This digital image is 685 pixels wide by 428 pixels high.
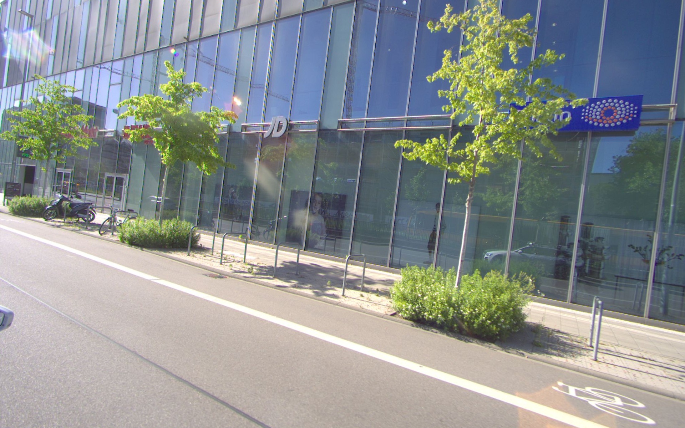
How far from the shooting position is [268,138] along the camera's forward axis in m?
14.4

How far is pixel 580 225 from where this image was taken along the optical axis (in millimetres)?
8818

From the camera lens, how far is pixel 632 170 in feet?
29.1

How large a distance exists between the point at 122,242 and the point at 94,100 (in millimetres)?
16090

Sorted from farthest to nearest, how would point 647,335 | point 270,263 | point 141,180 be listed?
point 141,180
point 270,263
point 647,335

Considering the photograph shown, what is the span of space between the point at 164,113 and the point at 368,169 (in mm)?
6664

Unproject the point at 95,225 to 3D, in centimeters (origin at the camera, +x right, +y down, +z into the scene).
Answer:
(-1080, 10, 1527)

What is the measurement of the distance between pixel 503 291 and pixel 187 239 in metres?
10.0

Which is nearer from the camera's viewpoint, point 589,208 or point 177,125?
point 589,208

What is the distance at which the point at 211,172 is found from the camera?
13.1 metres

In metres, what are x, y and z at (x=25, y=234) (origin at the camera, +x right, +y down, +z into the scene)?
(-9.51, 0.32, 10.52)

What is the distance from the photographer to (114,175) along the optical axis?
2085 centimetres

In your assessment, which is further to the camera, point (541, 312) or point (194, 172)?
point (194, 172)

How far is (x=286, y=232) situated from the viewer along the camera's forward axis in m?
15.3

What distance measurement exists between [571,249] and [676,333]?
255cm

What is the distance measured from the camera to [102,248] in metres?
10.0

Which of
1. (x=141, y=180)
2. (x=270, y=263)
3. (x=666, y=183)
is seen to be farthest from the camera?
(x=141, y=180)

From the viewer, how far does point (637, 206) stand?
8.42 meters

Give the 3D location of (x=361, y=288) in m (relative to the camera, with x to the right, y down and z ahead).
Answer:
(0.43, 1.55, 8.83)

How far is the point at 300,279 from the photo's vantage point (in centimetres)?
888

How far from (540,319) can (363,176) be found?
6907 millimetres

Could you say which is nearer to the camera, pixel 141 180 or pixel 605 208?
pixel 605 208

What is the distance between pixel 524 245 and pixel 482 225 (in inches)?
47.3
